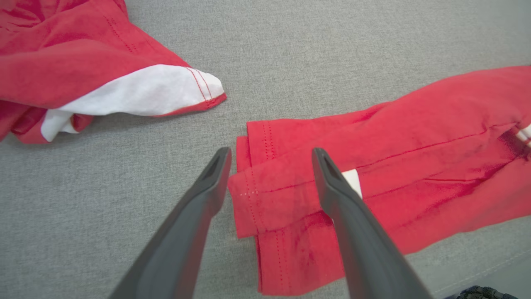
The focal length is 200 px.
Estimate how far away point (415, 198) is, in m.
0.154
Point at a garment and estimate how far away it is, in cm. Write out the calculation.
Location: (434, 146)
Edge pixels: (374, 106), (407, 253)
Size in the image = √((407 − 374)² + (253 − 106)²) = 151 px
Actual size ≈ 11.4 cm
Depth = focal length × actual size / size in the image = 200 × 11.4 / 151 = 15.1 cm
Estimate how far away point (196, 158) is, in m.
0.161
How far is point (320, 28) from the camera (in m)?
0.219
